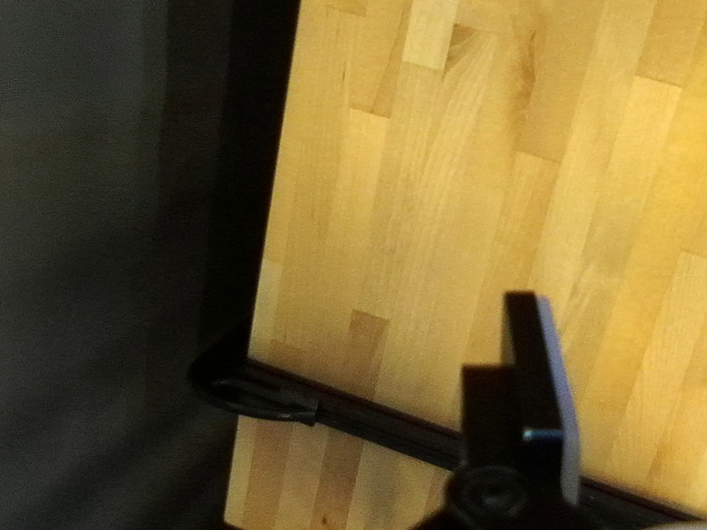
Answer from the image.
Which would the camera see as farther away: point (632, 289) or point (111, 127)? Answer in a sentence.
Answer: Of point (632, 289) and point (111, 127), the camera is farther from point (111, 127).
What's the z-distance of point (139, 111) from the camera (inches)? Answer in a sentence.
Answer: Along the camera's viewing axis, point (139, 111) is 28.4 in out.
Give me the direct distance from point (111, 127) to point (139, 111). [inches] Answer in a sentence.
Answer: Point (139, 111) lies at a distance from point (111, 127) of about 1.4 in.
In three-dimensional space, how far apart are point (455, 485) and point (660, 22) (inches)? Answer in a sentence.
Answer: Taking depth into account, point (455, 485) and point (660, 22) are 17.9 in apart.
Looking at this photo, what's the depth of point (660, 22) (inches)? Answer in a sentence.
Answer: The camera is separated from point (660, 22) by 19.5 in.
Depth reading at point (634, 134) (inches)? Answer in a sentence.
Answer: Point (634, 134) appears at a camera distance of 20.6 in.
